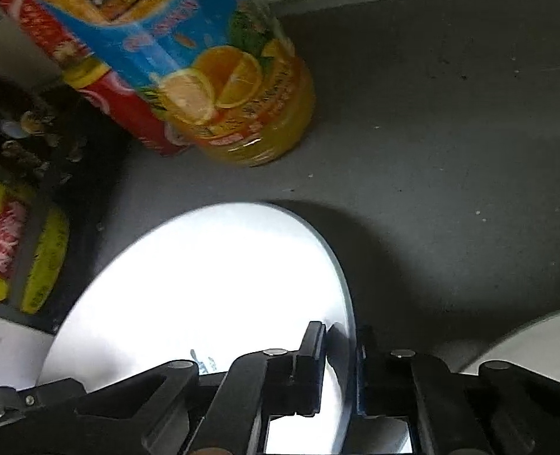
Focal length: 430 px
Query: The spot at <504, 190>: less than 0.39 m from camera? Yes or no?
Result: yes
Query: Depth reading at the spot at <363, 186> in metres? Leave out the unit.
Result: 0.226
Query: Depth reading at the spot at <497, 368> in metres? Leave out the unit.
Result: 0.081
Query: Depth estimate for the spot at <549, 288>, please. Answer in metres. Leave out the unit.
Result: 0.164
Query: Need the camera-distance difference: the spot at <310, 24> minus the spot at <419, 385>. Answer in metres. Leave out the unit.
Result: 0.162
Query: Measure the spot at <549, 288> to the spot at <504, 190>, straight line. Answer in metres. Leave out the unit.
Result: 0.053
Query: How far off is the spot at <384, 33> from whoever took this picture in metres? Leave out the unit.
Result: 0.232
